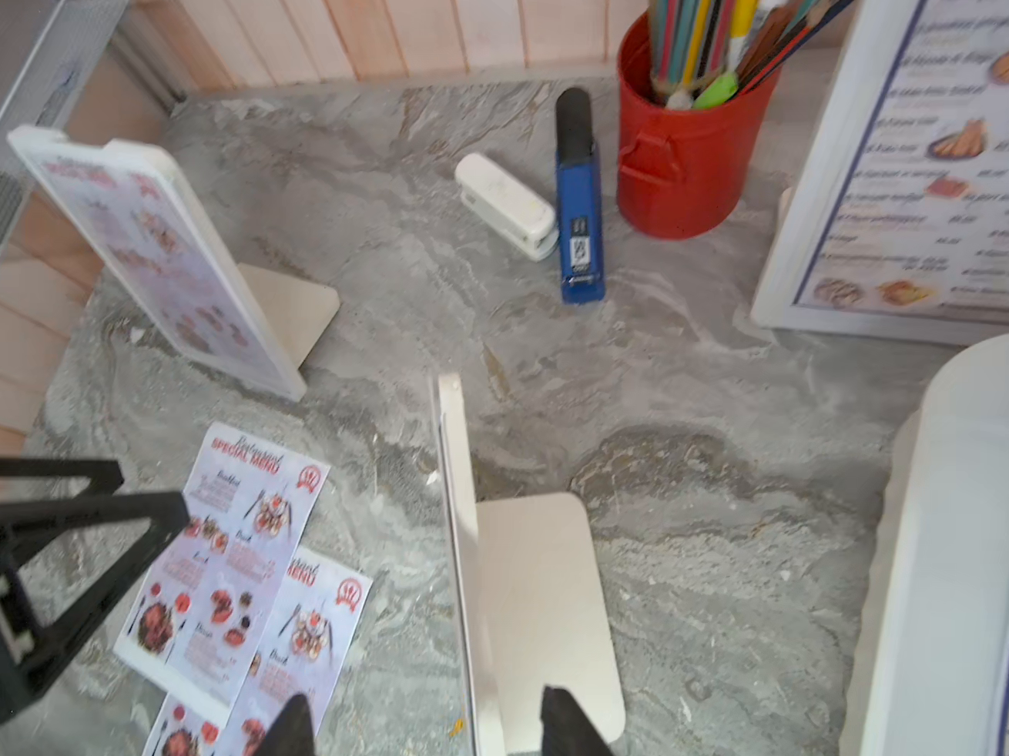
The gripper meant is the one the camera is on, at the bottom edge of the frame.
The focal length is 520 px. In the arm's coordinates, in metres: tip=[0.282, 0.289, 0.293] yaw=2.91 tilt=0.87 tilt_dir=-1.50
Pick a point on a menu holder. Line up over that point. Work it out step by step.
Menu holder: at (239, 316)
Going straight down, the gripper lands at: (577, 660)
Error right in the picture ≈ -0.217 m
Error up in the picture ≈ 0.223 m
Picture right, in the arm's axes = (cos(yaw), sin(yaw)) = (cos(2.91), sin(2.91)) = (-0.973, 0.230)
Picture up, in the arm's axes = (-sin(yaw), cos(yaw)) = (-0.230, -0.973)
Move = error right × picture right + error up × picture up = -0.217 × (-0.973, 0.230) + 0.223 × (-0.230, -0.973) = (0.160, -0.267) m
New position = tip + move = (0.282, 0.289) + (0.160, -0.267) = (0.442, 0.022) m
Distance to move = √(0.160² + (-0.267)²) = 0.311 m
Lined up before the move (within 0.02 m)? 0.311 ≥ 0.02, so no
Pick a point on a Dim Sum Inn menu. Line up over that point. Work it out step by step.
Dim Sum Inn menu: at (203, 605)
Going straight down, the gripper lands at: (577, 660)
Error right in the picture ≈ -0.308 m
Error up in the picture ≈ 0.035 m
Picture right, in the arm's axes = (cos(yaw), sin(yaw)) = (cos(2.91), sin(2.91)) = (-0.973, 0.230)
Picture up, in the arm's axes = (-sin(yaw), cos(yaw)) = (-0.230, -0.973)
Move = error right × picture right + error up × picture up = -0.308 × (-0.973, 0.230) + 0.035 × (-0.230, -0.973) = (0.292, -0.105) m
New position = tip + move = (0.282, 0.289) + (0.292, -0.105) = (0.574, 0.184) m
Distance to move = √(0.292² + (-0.105)²) = 0.310 m
Lined up before the move (within 0.02 m)? 0.310 ≥ 0.02, so no
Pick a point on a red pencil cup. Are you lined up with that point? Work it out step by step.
Red pencil cup: at (681, 150)
Going straight down, the gripper lands at: (577, 660)
Error right in the picture ≈ 0.099 m
Error up in the picture ≈ 0.285 m
Picture right, in the arm's axes = (cos(yaw), sin(yaw)) = (cos(2.91), sin(2.91)) = (-0.973, 0.230)
Picture up, in the arm's axes = (-sin(yaw), cos(yaw)) = (-0.230, -0.973)
Move = error right × picture right + error up × picture up = 0.099 × (-0.973, 0.230) + 0.285 × (-0.230, -0.973) = (-0.162, -0.255) m
New position = tip + move = (0.282, 0.289) + (-0.162, -0.255) = (0.120, 0.034) m
Distance to move = √((-0.162)² + (-0.255)²) = 0.302 m
Lined up (within 0.02 m)? 0.302 ≥ 0.02, so no
